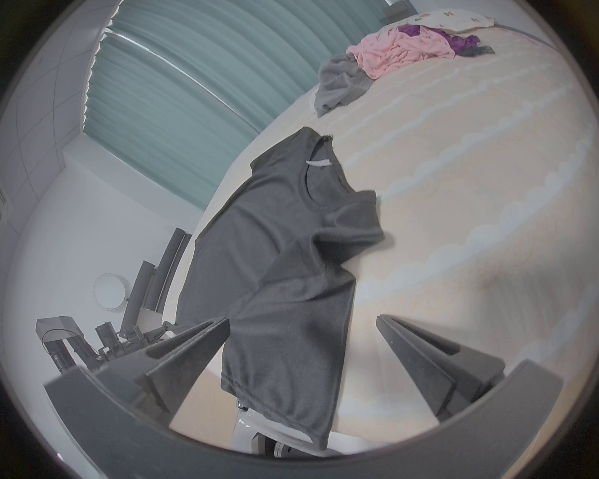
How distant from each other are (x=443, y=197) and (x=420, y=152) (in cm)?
6.0

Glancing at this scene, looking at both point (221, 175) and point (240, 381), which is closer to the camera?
point (240, 381)

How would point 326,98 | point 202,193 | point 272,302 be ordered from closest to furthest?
point 272,302 → point 326,98 → point 202,193

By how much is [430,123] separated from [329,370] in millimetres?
253

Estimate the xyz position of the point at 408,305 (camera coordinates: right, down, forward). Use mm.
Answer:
(68, 41, 85)

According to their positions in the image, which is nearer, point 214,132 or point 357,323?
point 357,323

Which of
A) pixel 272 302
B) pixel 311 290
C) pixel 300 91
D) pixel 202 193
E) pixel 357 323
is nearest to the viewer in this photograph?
pixel 357 323

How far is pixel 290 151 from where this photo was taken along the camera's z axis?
12.54 inches

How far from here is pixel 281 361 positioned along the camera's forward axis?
116 millimetres

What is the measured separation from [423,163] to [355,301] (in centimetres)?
13.5

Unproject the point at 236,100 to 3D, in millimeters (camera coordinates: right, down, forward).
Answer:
(-587, -1287, 1148)

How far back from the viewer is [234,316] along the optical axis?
183 mm

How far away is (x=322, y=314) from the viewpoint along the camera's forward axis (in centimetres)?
11.3

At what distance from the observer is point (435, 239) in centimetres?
8.9

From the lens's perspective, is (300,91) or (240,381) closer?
(240,381)

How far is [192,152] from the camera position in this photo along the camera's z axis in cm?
159.3

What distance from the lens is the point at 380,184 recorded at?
141 mm

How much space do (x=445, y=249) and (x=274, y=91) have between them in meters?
1.68

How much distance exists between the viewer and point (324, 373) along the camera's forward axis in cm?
9.2

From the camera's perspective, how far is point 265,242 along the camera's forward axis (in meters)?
0.22

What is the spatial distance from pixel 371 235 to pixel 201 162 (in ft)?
7.45

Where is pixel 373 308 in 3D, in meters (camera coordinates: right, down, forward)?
(0.051, 0.047, 0.100)

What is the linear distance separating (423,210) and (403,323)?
83mm
